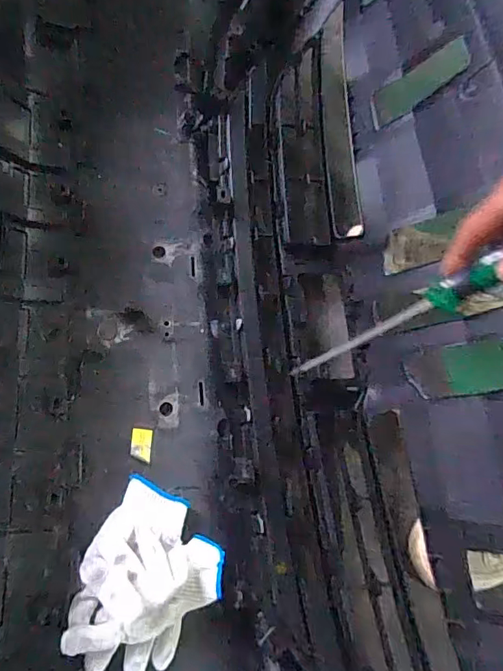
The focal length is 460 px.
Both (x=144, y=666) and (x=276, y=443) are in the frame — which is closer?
(x=144, y=666)

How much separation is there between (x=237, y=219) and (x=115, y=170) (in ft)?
0.653

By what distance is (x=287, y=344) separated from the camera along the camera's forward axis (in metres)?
0.657

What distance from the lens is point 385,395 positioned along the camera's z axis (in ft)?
2.129

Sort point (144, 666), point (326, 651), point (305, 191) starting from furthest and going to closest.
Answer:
point (305, 191) → point (326, 651) → point (144, 666)

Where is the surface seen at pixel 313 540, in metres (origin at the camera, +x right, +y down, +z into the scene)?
(0.067, 0.244, 0.613)

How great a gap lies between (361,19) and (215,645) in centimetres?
87.4

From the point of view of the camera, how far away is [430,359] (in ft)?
2.050

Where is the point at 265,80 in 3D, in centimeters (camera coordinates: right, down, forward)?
(1.9, -41.1, 71.7)

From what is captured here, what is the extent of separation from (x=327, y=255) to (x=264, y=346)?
16.9 cm

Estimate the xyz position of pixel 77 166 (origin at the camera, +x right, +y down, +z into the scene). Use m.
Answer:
(-0.260, -0.254, 0.630)

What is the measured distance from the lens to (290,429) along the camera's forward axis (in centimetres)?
63.4

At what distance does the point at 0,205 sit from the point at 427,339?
0.581m

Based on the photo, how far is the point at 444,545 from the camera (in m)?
0.585

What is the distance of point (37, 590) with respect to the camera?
19.46 inches

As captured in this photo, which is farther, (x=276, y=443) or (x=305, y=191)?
(x=305, y=191)

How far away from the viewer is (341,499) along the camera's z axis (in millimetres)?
632

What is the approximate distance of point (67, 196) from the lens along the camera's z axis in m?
0.616

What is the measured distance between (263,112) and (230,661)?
2.399 feet

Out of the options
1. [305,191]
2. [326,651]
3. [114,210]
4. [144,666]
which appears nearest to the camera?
[144,666]

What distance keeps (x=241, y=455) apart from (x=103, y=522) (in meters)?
0.189

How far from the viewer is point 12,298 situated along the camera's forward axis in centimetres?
55.2

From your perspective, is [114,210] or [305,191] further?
[305,191]
